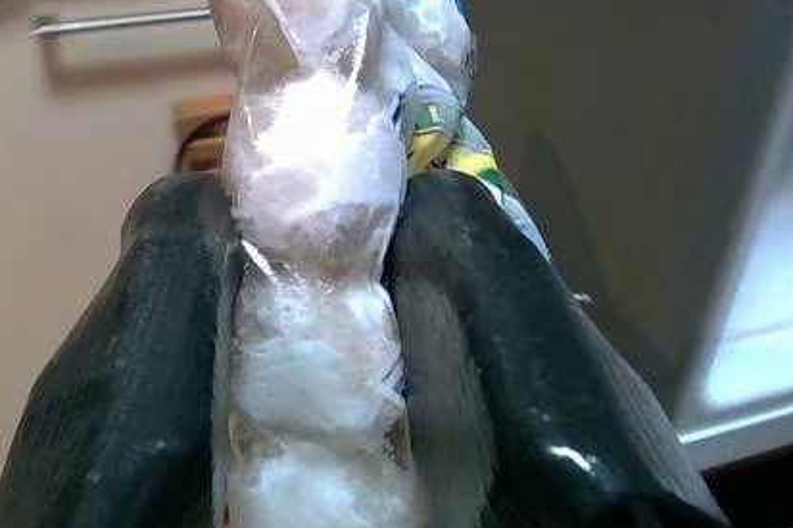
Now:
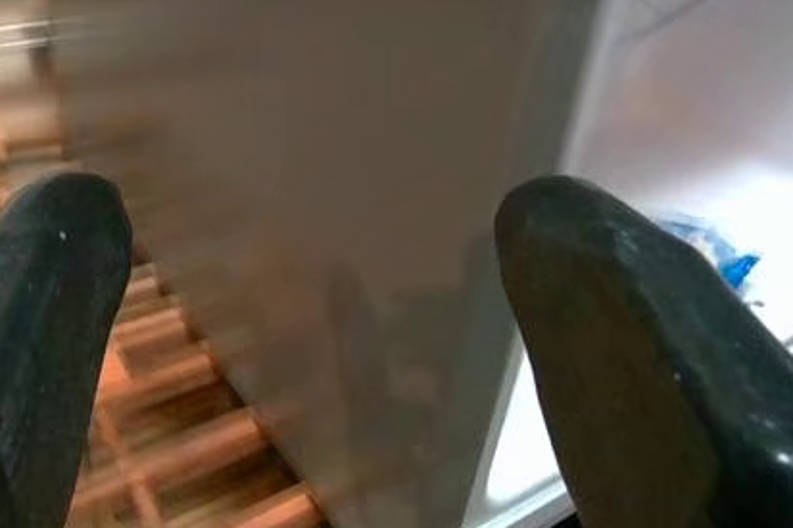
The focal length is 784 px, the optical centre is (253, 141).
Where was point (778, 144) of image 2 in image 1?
out of view
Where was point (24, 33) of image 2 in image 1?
hidden
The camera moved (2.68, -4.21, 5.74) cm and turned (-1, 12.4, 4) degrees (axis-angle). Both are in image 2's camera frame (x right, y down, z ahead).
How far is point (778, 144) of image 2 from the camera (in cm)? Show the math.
In image 1: out of view, so can't triangulate
Depth by eye: about 49.6 cm
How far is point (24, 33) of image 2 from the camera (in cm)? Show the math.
In image 1: hidden, so can't triangulate
Depth by eye: about 58.1 cm
